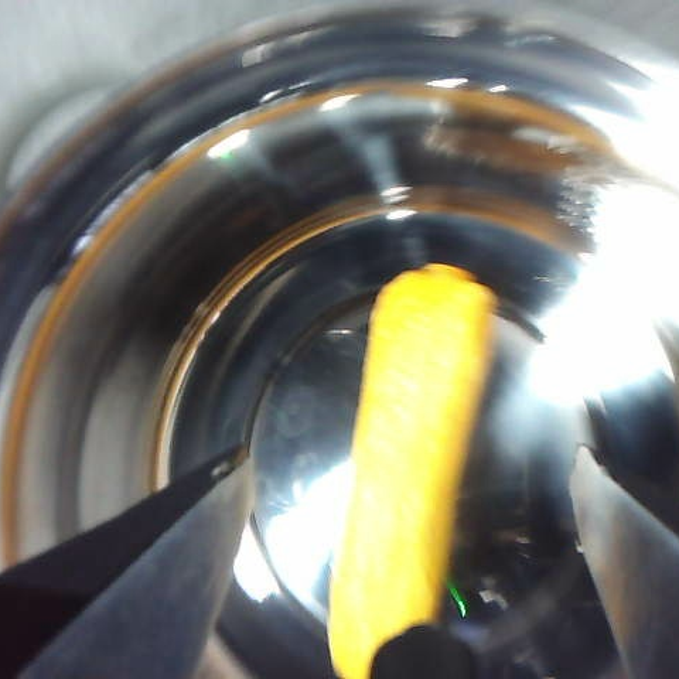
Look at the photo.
<question>Would sliding the yellow corn a little rightward in the image bring it nearer to the steamer?</question>
<answer>no</answer>
<question>To approach the steamer, should a gripper at the image's centre head right or left in the picture?</question>
<answer>left</answer>
<question>If you swept your eyes down from the top edge of the picture, which of the steamer or the yellow corn would you come to first?</question>
<answer>the steamer</answer>
